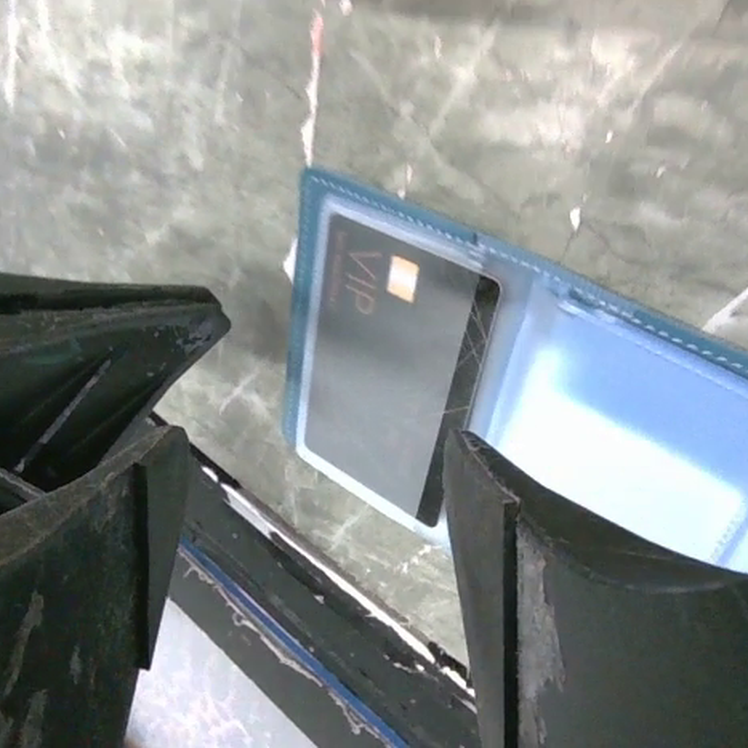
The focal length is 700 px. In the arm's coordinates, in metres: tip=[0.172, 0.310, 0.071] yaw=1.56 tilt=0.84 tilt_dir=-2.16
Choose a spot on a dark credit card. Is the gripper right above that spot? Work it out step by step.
Dark credit card: pixel (407, 306)
Going straight down, the gripper lands at: (457, 368)
Error right in the image ~ -0.017 m
Error up in the image ~ 0.014 m
Image right, in the arm's axes = (cos(yaw), sin(yaw)) = (cos(1.56), sin(1.56)) = (0.011, 1.000)
Image up, in the arm's axes = (-sin(yaw), cos(yaw)) = (-1.000, 0.011)
Move = error right * image right + error up * image up = -0.017 * (0.011, 1.000) + 0.014 * (-1.000, 0.011) = (-0.014, -0.017) m
New position = tip + move = (0.172, 0.310) + (-0.014, -0.017) = (0.158, 0.293) m
Length of the move = sqrt((-0.014)**2 + (-0.017)**2) = 0.022 m
Lined up (within 0.02 m)? 0.022 >= 0.02, so no
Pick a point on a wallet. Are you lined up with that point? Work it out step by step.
Wallet: pixel (713, 450)
Going straight down, the gripper lands at: (457, 368)
Error right in the image ~ 0.063 m
Error up in the image ~ 0.001 m
Image right, in the arm's axes = (cos(yaw), sin(yaw)) = (cos(1.56), sin(1.56)) = (0.011, 1.000)
Image up, in the arm's axes = (-sin(yaw), cos(yaw)) = (-1.000, 0.011)
Move = error right * image right + error up * image up = 0.063 * (0.011, 1.000) + 0.001 * (-1.000, 0.011) = (0.000, 0.063) m
New position = tip + move = (0.172, 0.310) + (0.000, 0.063) = (0.172, 0.373) m
Length of the move = sqrt(0.000**2 + 0.063**2) = 0.063 m
Lined up (within 0.02 m)? 0.063 >= 0.02, so no
